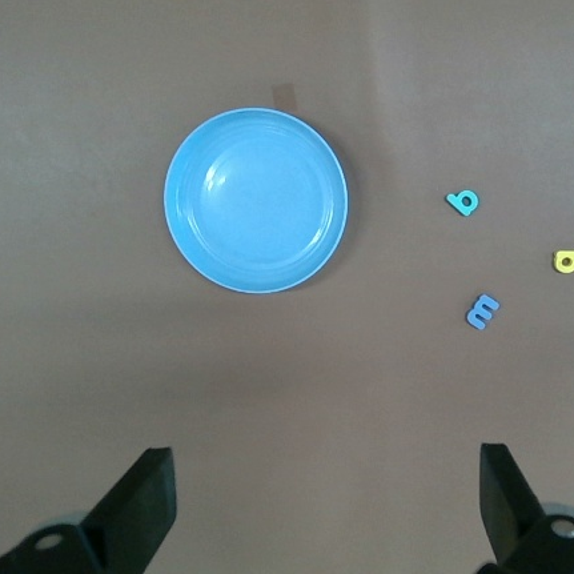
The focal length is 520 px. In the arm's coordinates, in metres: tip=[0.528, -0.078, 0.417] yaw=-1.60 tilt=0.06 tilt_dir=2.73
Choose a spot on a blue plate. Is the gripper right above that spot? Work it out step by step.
Blue plate: pixel (256, 184)
Going straight down, the gripper lands at: (361, 262)
Error right in the image: about -0.114 m
Error up in the image: about 0.091 m
Image right, in the arm's axes = (cos(yaw), sin(yaw)) = (cos(-1.60), sin(-1.60)) = (-0.029, -1.000)
Image up, in the arm's axes = (-sin(yaw), cos(yaw)) = (1.000, -0.029)
Move = error right * image right + error up * image up = -0.114 * (-0.029, -1.000) + 0.091 * (1.000, -0.029) = (0.094, 0.111) m
Target = tip + move = (0.528, -0.078) + (0.094, 0.111) = (0.622, 0.033) m
Length of the move = sqrt(0.094^2 + 0.111^2) = 0.145 m
Lined up (within 0.02 m)? 0.145 >= 0.02, so no
